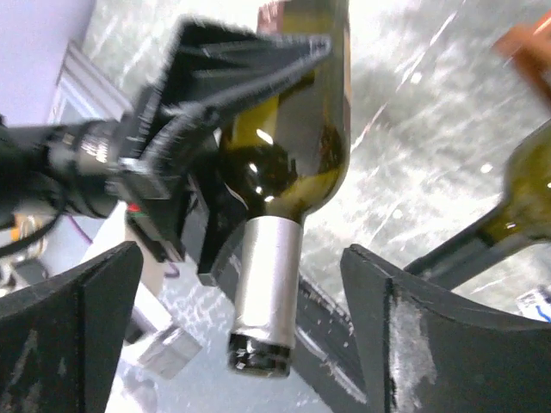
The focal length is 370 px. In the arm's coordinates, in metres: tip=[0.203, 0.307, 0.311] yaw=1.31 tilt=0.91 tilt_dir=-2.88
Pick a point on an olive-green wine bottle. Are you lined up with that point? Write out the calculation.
Olive-green wine bottle: at (285, 146)
Spot straight below the gripper: (402, 195)
Gap right in the picture: about -0.005 m
Gap up in the picture: about 0.042 m
Picture right, in the arm's axes = (cos(yaw), sin(yaw)) = (cos(1.31), sin(1.31)) = (0.258, 0.966)
Picture up, in the arm's axes = (-sin(yaw), cos(yaw)) = (-0.966, 0.258)
Move = gap right * picture right + gap up * picture up = -0.005 * (0.258, 0.966) + 0.042 * (-0.966, 0.258) = (-0.042, 0.006) m
Goal = tip + move = (0.203, 0.307) + (-0.042, 0.006) = (0.161, 0.313) m
Length of the move = sqrt((-0.042)^2 + 0.006^2) = 0.042 m
Lined up (within 0.02 m)? 0.042 >= 0.02, so no
